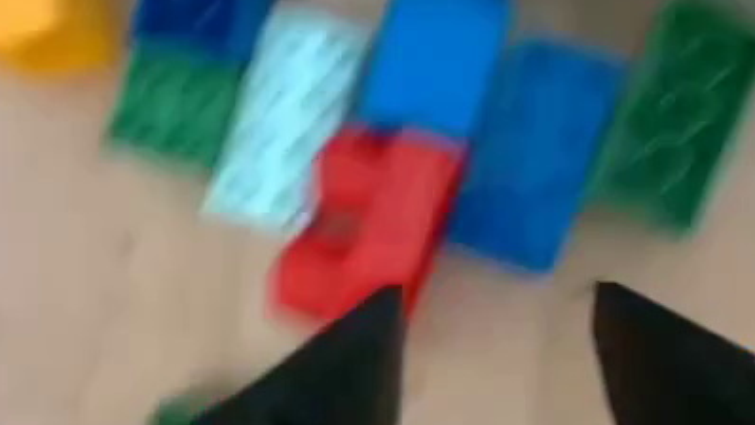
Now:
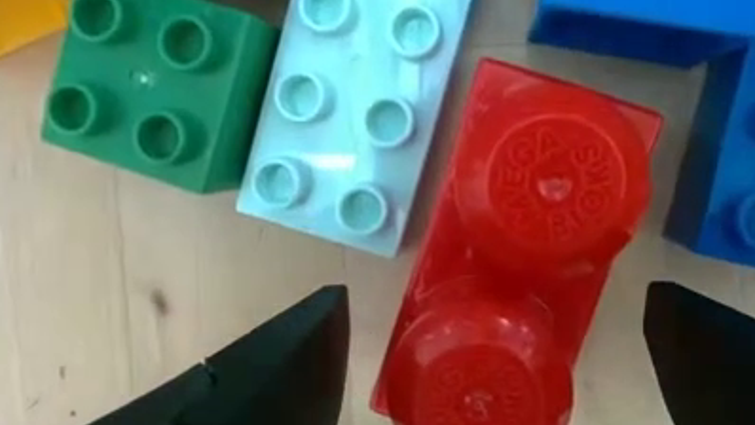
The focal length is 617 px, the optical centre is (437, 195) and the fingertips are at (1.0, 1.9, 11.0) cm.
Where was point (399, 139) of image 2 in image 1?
[304, 162]
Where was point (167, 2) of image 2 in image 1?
[185, 64]
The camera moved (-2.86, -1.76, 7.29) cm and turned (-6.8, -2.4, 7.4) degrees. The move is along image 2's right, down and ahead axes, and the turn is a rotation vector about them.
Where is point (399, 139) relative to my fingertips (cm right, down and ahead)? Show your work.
Same point in image 1: (304, 162)
Lens distortion: small
With the camera's turn undone = (304, 162) rotated by (6.8, 2.4, -7.4) degrees = (321, 104)
Disparity in x = 321 - 399 = -78 px
Pixels from centre = 321 - 437 = -116 px
Depth = (focal length · move right - pixels from centre · move ahead) / disparity = (617 · (-2.86) - (-116) · 7.29) / (-78) = (-1764.62 - (-845.64)) / (-78) = -918.98 / (-78) = 11.8 cm
Right of the camera = (x - centre x) · depth / focal length = (399 - 437) · 11.8 / 617 = -0.7 cm
Down from the camera = (y - centre y) · depth / focal length = (139 - 195) · 11.8 / 617 = -1.1 cm
Offset = (right, down, depth) - fingertips = (-0.7, -1.1, 11.8) - (1.0, 1.9, 11.0) = (-1.7, -3.0, 0.8) cm
Between the fingers? no
